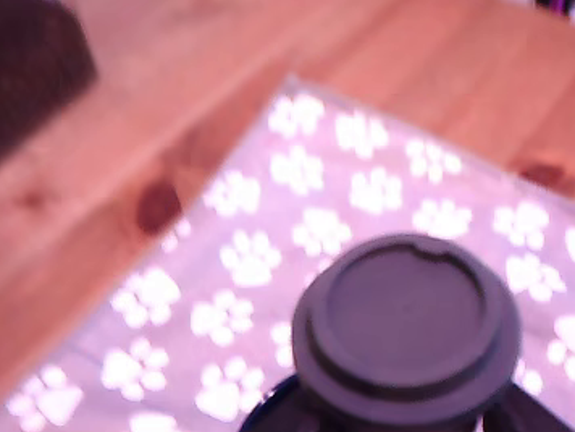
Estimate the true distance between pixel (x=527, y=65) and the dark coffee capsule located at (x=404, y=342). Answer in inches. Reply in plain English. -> distance from pixel (x=527, y=65) to the dark coffee capsule located at (x=404, y=342) is roughly 18.0in
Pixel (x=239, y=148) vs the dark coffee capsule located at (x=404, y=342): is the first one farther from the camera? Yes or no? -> Yes.
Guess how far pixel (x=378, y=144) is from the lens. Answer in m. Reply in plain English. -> Pixel (x=378, y=144) sits 0.455m from the camera.
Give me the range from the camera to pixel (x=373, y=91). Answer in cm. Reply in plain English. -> The camera sees pixel (x=373, y=91) at a depth of 50.7cm.
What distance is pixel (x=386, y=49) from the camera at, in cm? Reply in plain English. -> Relative to the camera, pixel (x=386, y=49) sits at a depth of 53.6cm.
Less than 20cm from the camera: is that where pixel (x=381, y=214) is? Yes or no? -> No.
